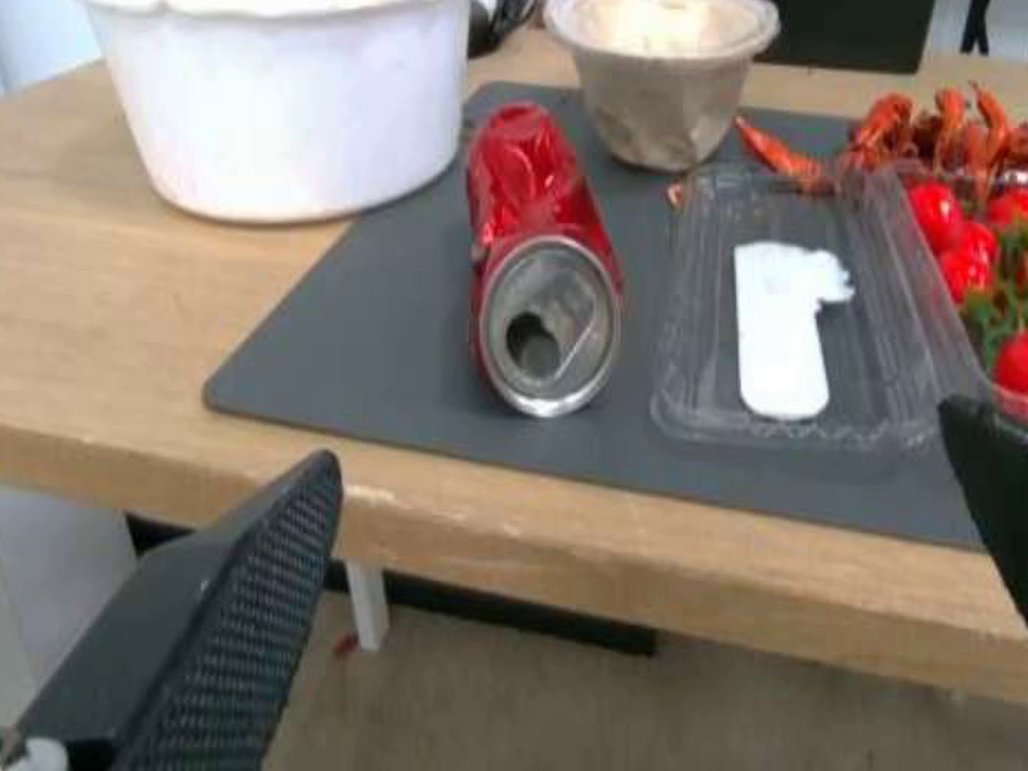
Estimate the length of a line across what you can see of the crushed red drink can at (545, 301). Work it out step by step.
Real size ≈ 13.0 cm
Edges: (541, 108), (548, 416)
Apparent size = √((548 − 541)² + (416 − 108)²) = 308 px
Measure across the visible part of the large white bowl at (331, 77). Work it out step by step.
Real size ≈ 18.5 cm
Edges: (117, 90), (465, 69)
Apparent size = √((465 − 117)² + (90 − 69)²) = 349 px
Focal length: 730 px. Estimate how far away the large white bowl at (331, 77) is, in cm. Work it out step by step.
Depth = focal length × real size / apparent size = 730 × 18.5 / 349 = 38.7 cm
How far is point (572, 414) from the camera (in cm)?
28.4
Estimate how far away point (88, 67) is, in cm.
62.4
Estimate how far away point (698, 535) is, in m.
0.240
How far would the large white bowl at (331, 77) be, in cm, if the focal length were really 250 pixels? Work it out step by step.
Depth = focal length × real size / apparent size = 250 × 18.5 / 349 = 13.3 cm
